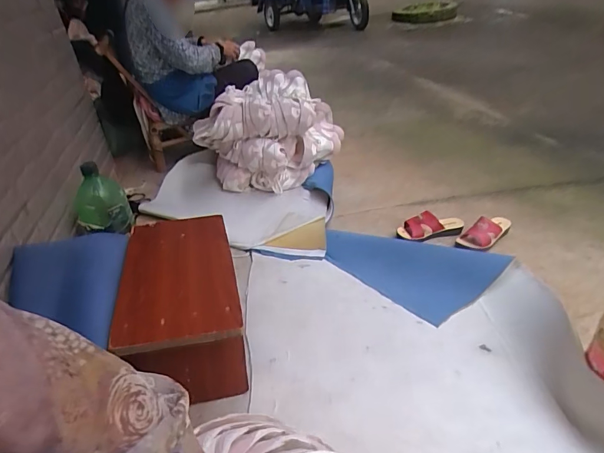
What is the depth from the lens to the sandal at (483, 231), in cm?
137.2
